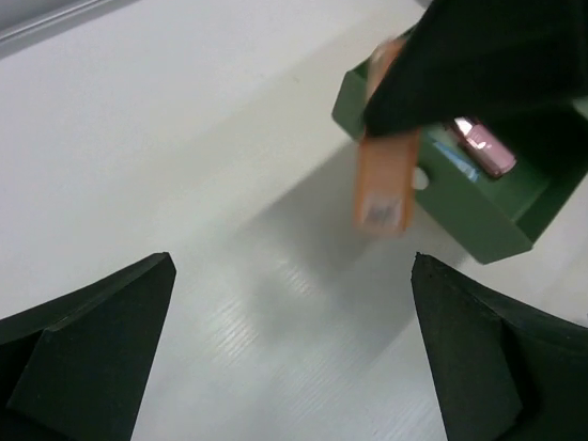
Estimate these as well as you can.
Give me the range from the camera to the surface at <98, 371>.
approx. 101mm

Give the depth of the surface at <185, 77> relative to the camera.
approx. 523mm

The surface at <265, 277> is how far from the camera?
approx. 452mm

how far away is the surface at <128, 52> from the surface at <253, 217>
approx. 265mm

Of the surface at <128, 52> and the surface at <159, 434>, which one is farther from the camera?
the surface at <128, 52>

